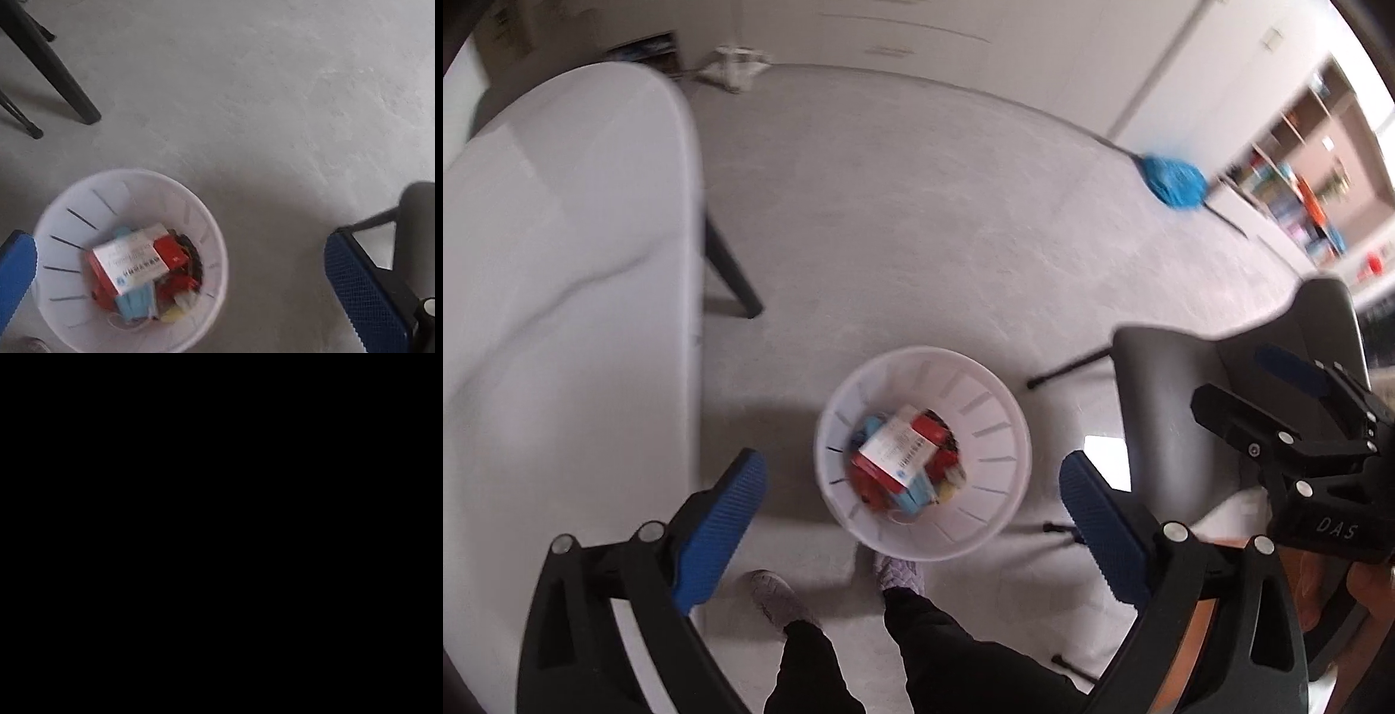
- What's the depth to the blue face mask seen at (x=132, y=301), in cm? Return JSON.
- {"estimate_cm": 51.0}
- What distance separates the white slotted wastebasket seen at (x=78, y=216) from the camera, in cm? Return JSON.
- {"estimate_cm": 48.4}
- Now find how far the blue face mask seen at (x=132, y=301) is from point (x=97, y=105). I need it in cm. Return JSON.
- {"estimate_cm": 75.4}
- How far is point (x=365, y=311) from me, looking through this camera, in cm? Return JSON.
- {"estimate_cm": 8.6}
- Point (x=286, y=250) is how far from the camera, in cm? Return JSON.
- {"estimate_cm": 94.1}
